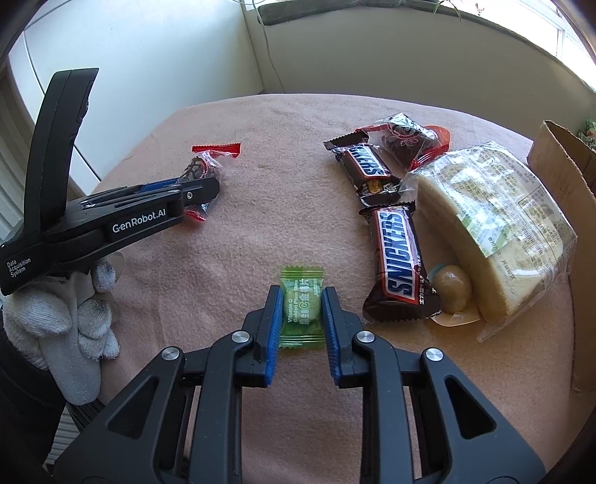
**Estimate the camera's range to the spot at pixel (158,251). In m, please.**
0.163 metres

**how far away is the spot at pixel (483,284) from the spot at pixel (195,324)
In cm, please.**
16.8 centimetres

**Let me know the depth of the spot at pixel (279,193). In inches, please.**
7.1 inches

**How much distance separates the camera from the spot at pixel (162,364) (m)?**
0.056 metres

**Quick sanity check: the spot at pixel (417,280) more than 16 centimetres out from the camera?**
no

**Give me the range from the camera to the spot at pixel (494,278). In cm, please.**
8.2 centimetres

